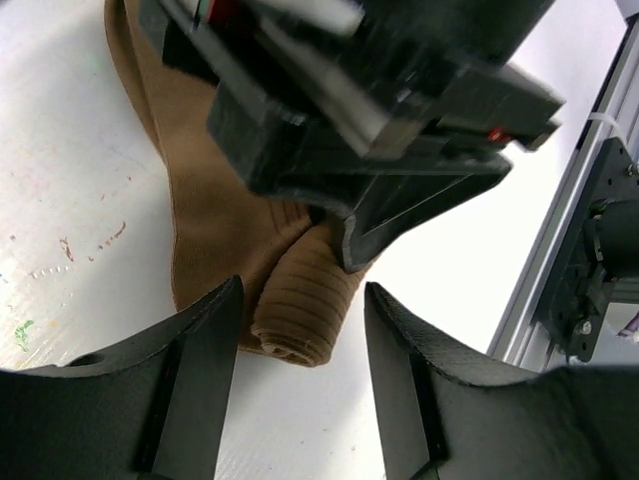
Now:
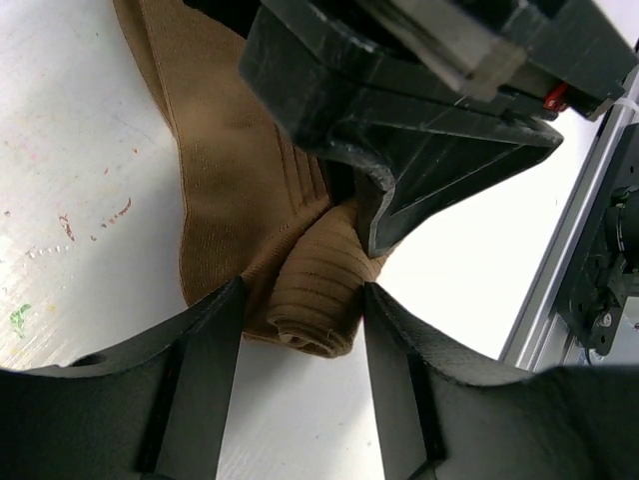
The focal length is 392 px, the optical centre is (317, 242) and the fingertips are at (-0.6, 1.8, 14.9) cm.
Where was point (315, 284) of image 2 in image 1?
[295, 299]
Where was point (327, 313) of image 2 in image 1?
[306, 326]
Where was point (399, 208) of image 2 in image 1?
[369, 229]
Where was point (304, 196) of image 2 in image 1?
[286, 216]
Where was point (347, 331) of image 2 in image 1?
[325, 342]
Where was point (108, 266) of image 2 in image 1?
[105, 284]
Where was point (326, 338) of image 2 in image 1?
[305, 349]
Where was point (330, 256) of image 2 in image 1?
[309, 273]
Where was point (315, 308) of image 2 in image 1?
[295, 321]
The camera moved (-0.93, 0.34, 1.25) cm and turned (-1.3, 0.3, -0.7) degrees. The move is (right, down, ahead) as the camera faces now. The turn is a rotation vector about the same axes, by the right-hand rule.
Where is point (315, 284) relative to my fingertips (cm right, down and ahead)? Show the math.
Same point in image 1: (295, 299)
Lens distortion: small
Corrected for the turn = (295, 299) rotated by (1.3, -0.3, 0.7) degrees = (292, 290)
Parallax in x = 292 - 315 = -23 px
Pixels from centre = 292 - 317 = -25 px
Depth = (focal length * move right - pixels from centre * move ahead) / parallax = (392 * (-0.93) - (-25) * 1.25) / (-23) = (-364.56 - (-31.25)) / (-23) = -333.31 / (-23) = 14.5 cm
Right of the camera = (x - centre x) * depth / focal length = (315 - 317) * 14.5 / 392 = -0.1 cm
Down from the camera = (y - centre y) * depth / focal length = (284 - 242) * 14.5 / 392 = 1.6 cm
From the fingertips = (right, down, depth) - fingertips = (-0.1, 1.6, 14.5) - (-0.6, 1.8, 14.9) = (0.5, -0.2, -0.4) cm
Would the fingertips close on that exact spot? yes
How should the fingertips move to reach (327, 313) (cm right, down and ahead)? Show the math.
Same point in image 1: (306, 326)
Lens distortion: small
Corrected for the turn = (306, 326) rotated by (1.3, -0.3, 0.7) degrees = (303, 317)
Parallax in x = 303 - 327 = -24 px
Pixels from centre = 303 - 317 = -14 px
Depth = (focal length * move right - pixels from centre * move ahead) / parallax = (392 * (-0.93) - (-14) * 1.25) / (-24) = (-364.56 - (-17.5)) / (-24) = -347.06 / (-24) = 14.5 cm
Right of the camera = (x - centre x) * depth / focal length = (327 - 317) * 14.5 / 392 = 0.4 cm
Down from the camera = (y - centre y) * depth / focal length = (313 - 242) * 14.5 / 392 = 2.6 cm
From the fingertips = (right, down, depth) - fingertips = (0.4, 2.6, 14.5) - (-0.6, 1.8, 14.9) = (1.0, 0.8, -0.4) cm
Would the fingertips close on that exact spot? yes
